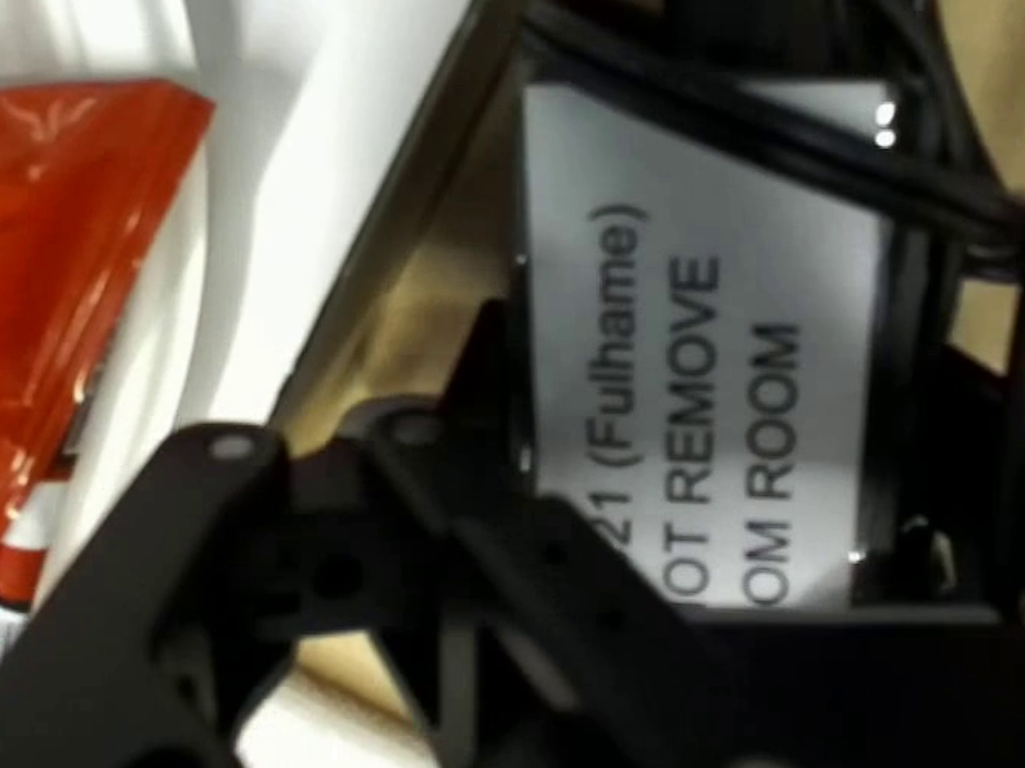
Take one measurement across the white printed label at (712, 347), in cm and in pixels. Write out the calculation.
Actual size ≈ 4.1 cm
Endpoints: (532, 347), (872, 347)
Size in pixels = 872 − 532 = 340 px
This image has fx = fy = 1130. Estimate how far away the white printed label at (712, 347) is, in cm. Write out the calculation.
Distance = focal length × actual size ÷ size in pixels = 1130 × 4.1 ÷ 340 = 13.6 cm
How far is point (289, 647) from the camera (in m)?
0.119
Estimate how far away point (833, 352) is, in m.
0.138
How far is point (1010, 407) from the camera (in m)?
0.126
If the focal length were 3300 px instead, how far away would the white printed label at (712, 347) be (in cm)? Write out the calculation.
Distance = focal length × actual size ÷ size in pixels = 3300 × 4.1 ÷ 340 = 39.8 cm
